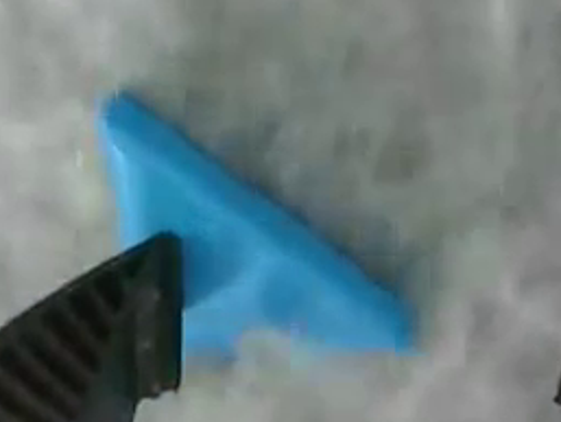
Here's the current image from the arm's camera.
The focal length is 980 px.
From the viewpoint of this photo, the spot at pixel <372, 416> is 14.0 cm away.
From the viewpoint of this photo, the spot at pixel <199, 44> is 11.0 cm away.
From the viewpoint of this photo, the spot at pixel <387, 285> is 12.8 cm away.
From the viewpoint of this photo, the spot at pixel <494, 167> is 11.8 cm away.
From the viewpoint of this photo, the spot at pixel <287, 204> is 12.1 cm away.
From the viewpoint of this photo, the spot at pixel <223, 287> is 12.2 cm away.
